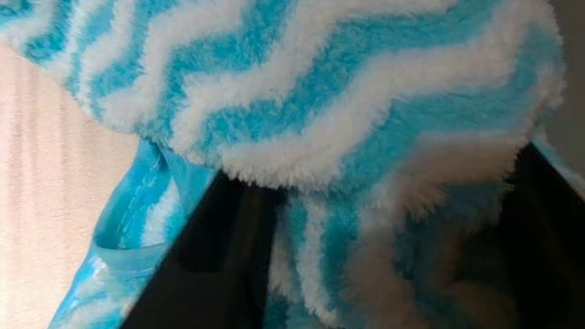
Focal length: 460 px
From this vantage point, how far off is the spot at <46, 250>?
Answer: 18.4 cm
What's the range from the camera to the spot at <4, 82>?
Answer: 20.0 cm
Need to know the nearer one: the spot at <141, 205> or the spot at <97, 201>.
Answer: the spot at <141, 205>
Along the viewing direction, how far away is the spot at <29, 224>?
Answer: 18.6 cm
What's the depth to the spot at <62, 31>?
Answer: 12.8 cm
